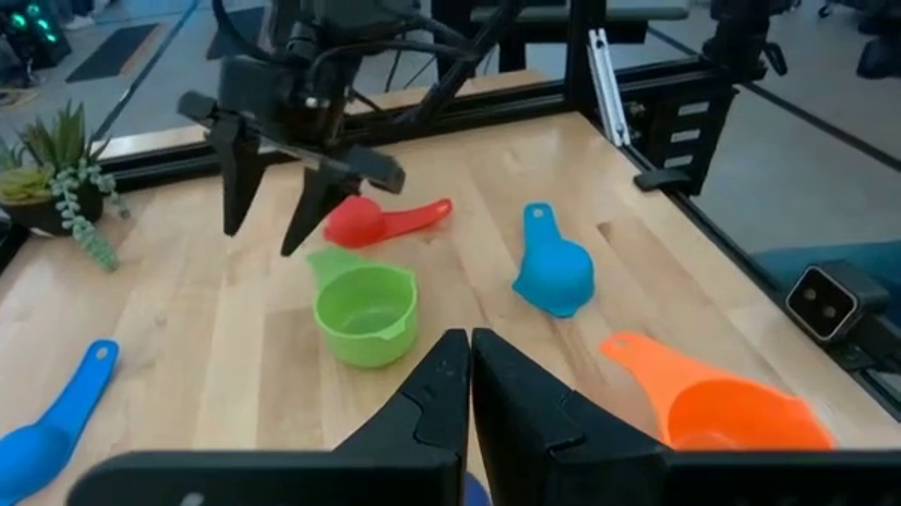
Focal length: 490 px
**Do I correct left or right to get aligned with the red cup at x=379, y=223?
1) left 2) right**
1

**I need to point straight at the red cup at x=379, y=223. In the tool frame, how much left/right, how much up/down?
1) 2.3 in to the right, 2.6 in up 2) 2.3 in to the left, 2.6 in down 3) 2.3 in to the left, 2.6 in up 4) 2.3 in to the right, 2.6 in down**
2

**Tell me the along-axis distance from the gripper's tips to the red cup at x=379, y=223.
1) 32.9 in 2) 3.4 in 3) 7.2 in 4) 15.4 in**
4

